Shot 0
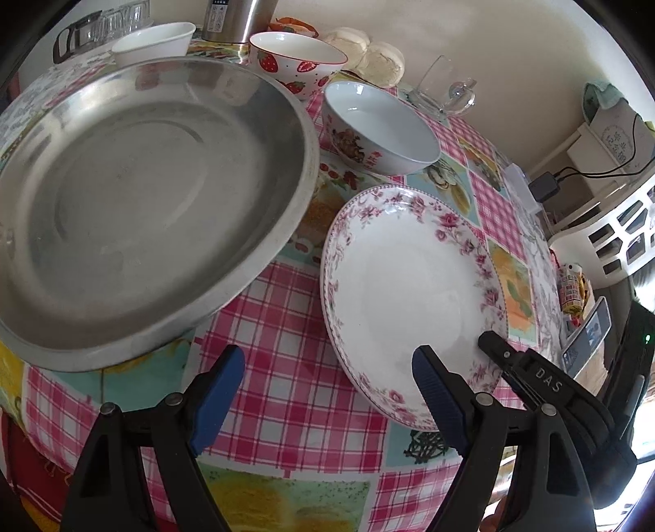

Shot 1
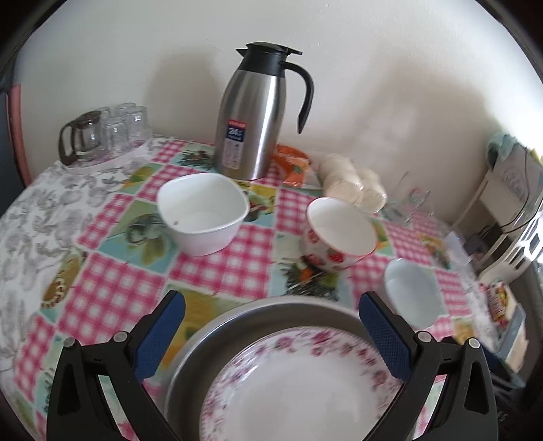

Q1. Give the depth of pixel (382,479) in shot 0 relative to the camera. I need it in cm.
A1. 12.6

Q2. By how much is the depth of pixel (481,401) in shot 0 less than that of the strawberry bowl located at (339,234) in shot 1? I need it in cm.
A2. 25.9

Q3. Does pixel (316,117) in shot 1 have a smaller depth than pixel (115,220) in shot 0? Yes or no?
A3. No

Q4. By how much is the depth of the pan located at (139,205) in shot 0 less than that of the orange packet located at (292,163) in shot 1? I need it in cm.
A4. 30.1

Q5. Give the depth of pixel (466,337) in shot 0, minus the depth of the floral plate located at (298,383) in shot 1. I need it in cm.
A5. 3.1

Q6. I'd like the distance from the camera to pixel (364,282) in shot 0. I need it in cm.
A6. 16.8

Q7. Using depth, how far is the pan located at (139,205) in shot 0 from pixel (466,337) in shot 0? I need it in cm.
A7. 25.5

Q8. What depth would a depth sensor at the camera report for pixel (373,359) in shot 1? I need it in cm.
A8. 16.0

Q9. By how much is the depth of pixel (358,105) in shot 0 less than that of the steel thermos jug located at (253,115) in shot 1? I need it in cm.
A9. 12.0

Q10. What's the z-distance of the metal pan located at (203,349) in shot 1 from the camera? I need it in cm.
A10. 13.7

